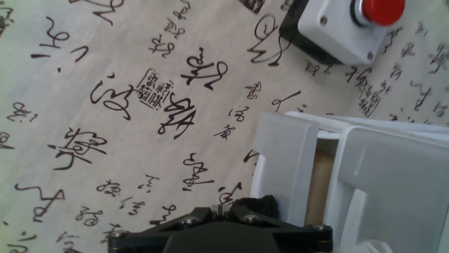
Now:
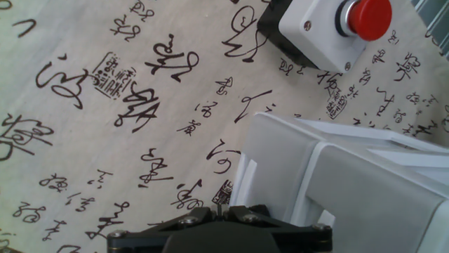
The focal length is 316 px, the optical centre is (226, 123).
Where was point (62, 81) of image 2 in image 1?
[111, 97]
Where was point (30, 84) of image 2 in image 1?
[86, 101]
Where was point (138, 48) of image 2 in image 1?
[174, 63]
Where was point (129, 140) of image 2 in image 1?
[171, 146]
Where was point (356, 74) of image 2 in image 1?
[386, 69]
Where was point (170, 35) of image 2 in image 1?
[200, 48]
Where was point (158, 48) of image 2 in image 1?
[191, 61]
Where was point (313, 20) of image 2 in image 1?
[328, 14]
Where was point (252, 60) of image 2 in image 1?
[277, 64]
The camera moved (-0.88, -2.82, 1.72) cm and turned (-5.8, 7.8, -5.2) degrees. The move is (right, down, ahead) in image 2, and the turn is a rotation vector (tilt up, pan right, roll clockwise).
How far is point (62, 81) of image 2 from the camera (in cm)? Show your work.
Same point in image 1: (111, 97)
Lens distortion: small
Corrected for the turn = (111, 97) rotated by (5.8, -7.8, 5.2) degrees = (62, 48)
Parallax in y = 48 - 81 = -33 px
Pixels from centre = 48 - 123 = -75 px
Depth = (focal length * move down - pixels from centre * move ahead) / parallax = (316 * (-2.82) - (-75) * 1.72) / (-33) = (-891.12 - (-129)) / (-33) = -762.12 / (-33) = 23.1 cm
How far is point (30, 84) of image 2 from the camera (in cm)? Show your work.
Same point in image 1: (86, 101)
Lens distortion: small
Corrected for the turn = (86, 101) rotated by (5.8, -7.8, 5.2) degrees = (33, 50)
Parallax in y = 50 - 84 = -34 px
Pixels from centre = 50 - 123 = -73 px
Depth = (focal length * move down - pixels from centre * move ahead) / parallax = (316 * (-2.82) - (-73) * 1.72) / (-34) = (-891.12 - (-125.56)) / (-34) = -765.56 / (-34) = 22.5 cm
